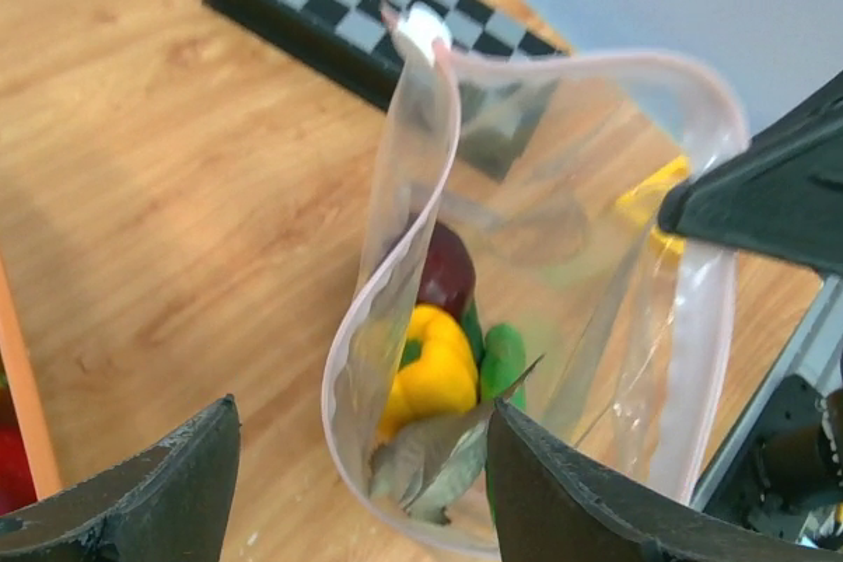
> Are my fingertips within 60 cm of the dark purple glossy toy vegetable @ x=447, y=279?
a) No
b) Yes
b) Yes
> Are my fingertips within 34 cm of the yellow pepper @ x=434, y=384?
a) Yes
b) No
a) Yes
